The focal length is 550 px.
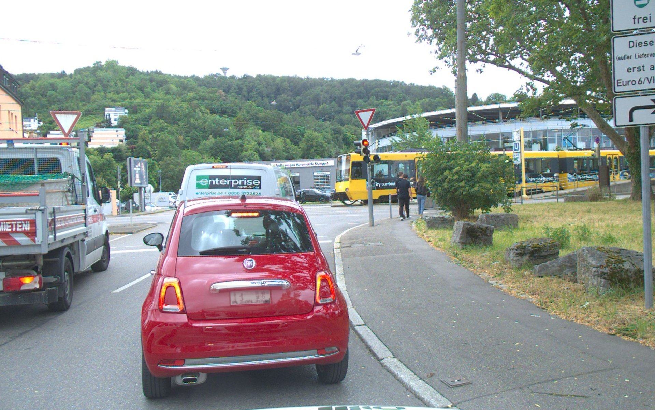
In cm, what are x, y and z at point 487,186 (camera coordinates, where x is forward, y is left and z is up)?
(1753, -493, 47)

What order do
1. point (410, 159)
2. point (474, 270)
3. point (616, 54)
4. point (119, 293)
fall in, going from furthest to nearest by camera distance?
point (410, 159) → point (474, 270) → point (119, 293) → point (616, 54)

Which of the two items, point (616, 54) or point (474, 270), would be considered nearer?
point (616, 54)

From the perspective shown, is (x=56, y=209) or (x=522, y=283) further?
(x=522, y=283)

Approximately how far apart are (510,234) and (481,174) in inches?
190

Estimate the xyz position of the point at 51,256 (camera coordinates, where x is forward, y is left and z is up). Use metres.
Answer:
(7.20, 3.68, -0.68)

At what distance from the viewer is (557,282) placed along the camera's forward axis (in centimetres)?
770

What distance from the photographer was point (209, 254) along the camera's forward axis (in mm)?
4089

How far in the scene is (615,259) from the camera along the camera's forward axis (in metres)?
6.66

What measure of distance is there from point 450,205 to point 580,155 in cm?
3060

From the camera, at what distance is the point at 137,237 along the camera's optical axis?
18794mm

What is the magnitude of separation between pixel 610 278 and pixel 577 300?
1.45ft

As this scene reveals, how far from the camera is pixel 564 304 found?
259 inches

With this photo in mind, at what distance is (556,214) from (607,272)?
1335 cm

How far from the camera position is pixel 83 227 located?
836 cm

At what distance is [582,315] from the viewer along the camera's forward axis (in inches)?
242

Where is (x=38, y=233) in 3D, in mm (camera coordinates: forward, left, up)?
(6104, 3259, -339)

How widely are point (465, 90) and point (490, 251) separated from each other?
11.7m

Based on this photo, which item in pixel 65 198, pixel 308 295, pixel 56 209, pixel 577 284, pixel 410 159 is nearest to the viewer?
pixel 308 295

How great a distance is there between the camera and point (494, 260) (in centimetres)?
968

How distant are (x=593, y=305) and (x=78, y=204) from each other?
748 centimetres

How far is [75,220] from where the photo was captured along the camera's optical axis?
770cm
